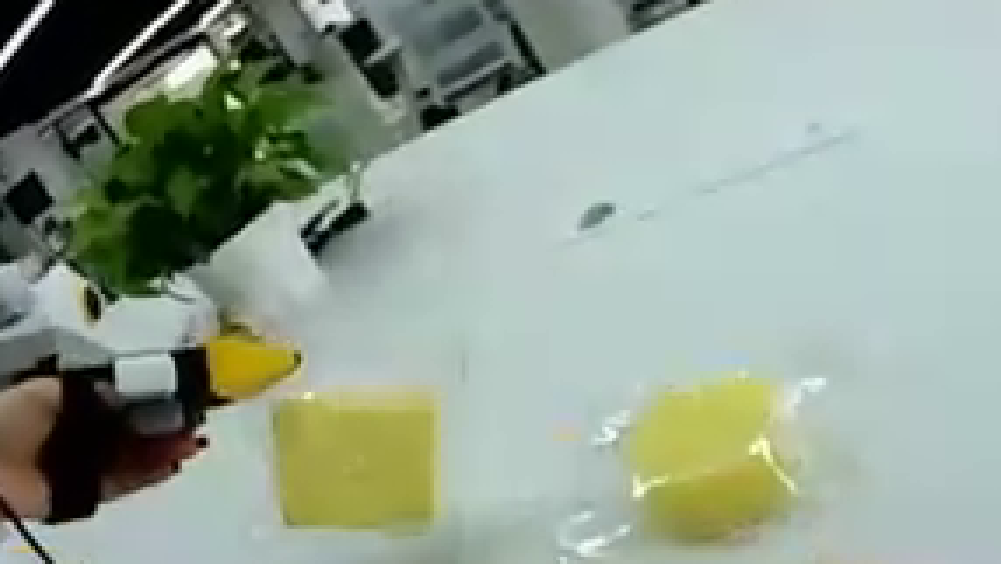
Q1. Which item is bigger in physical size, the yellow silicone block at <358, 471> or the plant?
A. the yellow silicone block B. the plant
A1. B. the plant

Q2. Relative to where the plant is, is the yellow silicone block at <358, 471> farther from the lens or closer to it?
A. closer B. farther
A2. A. closer

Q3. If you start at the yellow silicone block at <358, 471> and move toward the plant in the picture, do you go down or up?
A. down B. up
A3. B. up

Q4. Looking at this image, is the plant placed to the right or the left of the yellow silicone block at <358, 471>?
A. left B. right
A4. A. left

